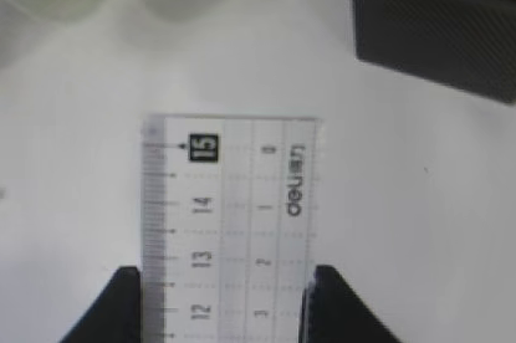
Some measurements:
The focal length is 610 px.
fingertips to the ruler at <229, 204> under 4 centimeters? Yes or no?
Yes
